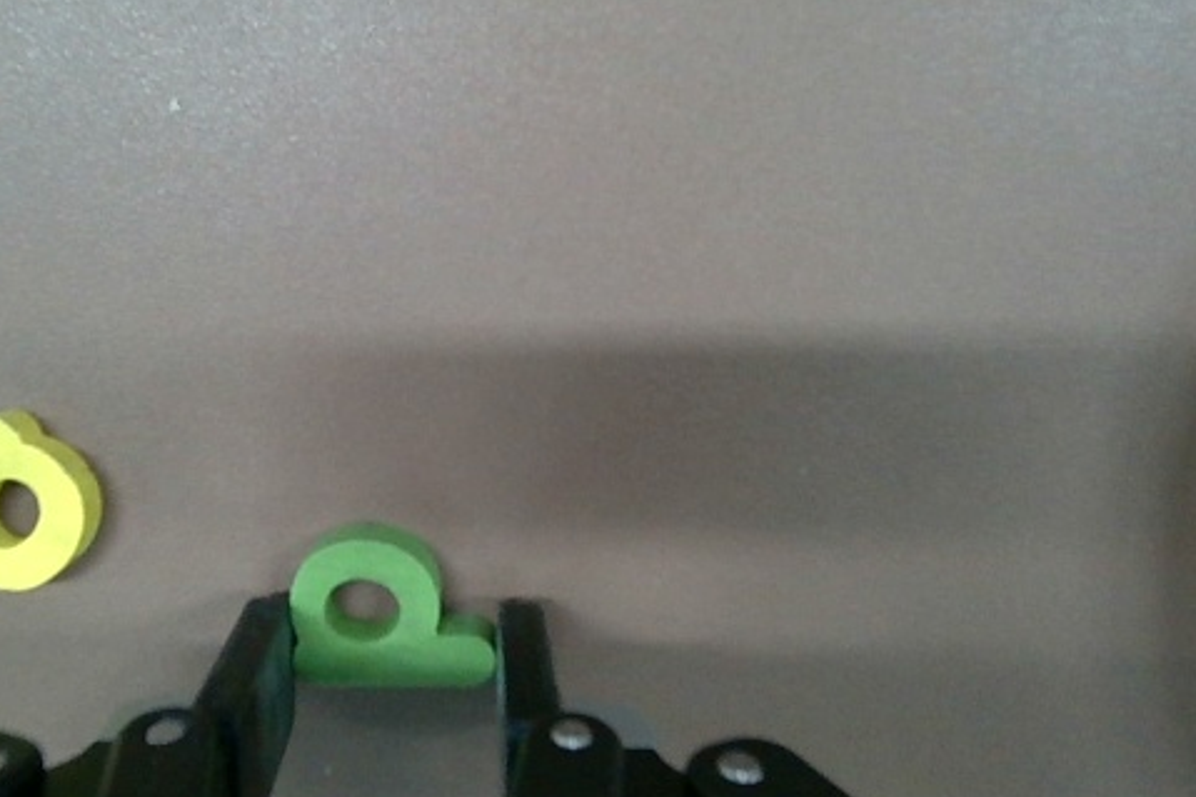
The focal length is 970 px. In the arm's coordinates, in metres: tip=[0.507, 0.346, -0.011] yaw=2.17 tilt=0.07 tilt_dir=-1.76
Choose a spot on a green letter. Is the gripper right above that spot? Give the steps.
Green letter: pixel (368, 608)
Spot straight below the gripper: (399, 660)
Gap right in the picture ≈ -0.004 m
Gap up in the picture ≈ 0.011 m
Picture right, in the arm's axes = (cos(yaw), sin(yaw)) = (cos(2.17), sin(2.17)) = (-0.564, 0.826)
Picture up, in the arm's axes = (-sin(yaw), cos(yaw)) = (-0.826, -0.564)
Move = gap right × picture right + gap up × picture up = -0.004 × (-0.564, 0.826) + 0.011 × (-0.826, -0.564) = (-0.007, -0.010) m
Goal = tip + move = (0.507, 0.346) + (-0.007, -0.010) = (0.500, 0.336) m
Length of the move = √((-0.007)² + (-0.010)²) = 0.012 m
Lined up (within 0.02 m)? 0.012 < 0.02, so yes
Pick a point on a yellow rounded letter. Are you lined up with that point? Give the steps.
Yellow rounded letter: pixel (11, 500)
Spot straight below the gripper: (399, 660)
Gap right in the picture ≈ -0.063 m
Gap up in the picture ≈ 0.030 m
Picture right, in the arm's axes = (cos(yaw), sin(yaw)) = (cos(2.17), sin(2.17)) = (-0.564, 0.826)
Picture up, in the arm's axes = (-sin(yaw), cos(yaw)) = (-0.826, -0.564)
Move = gap right × picture right + gap up × picture up = -0.063 × (-0.564, 0.826) + 0.030 × (-0.826, -0.564) = (0.011, -0.069) m
Goal = tip + move = (0.507, 0.346) + (0.011, -0.069) = (0.518, 0.277) m
Length of the move = √(0.011² + (-0.069)²) = 0.070 m
Lined up (within 0.02 m)? 0.070 ≥ 0.02, so no
